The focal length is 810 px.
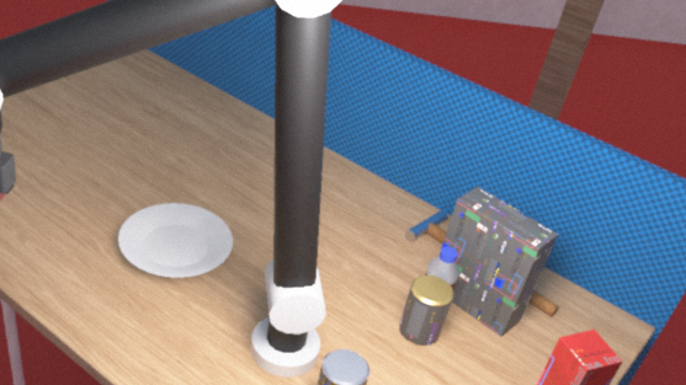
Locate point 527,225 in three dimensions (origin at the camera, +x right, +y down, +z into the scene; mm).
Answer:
(312, 57, 1412)

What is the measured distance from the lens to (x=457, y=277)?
146.9cm

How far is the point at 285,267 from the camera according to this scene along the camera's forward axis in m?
1.214

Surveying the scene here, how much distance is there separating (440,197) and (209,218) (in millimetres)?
500

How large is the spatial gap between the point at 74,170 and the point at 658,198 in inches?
44.80

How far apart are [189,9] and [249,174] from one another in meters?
0.850

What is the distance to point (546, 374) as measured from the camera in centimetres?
127.1

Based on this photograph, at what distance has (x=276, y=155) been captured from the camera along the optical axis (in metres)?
1.109

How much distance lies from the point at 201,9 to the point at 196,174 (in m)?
0.832

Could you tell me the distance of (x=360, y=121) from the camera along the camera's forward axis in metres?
1.807

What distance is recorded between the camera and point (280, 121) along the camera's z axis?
106.6 cm

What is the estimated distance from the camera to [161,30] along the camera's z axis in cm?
94.6

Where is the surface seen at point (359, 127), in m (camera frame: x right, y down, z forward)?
(0.034, -0.144, 1.816)

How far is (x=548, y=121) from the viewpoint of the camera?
5.070ft
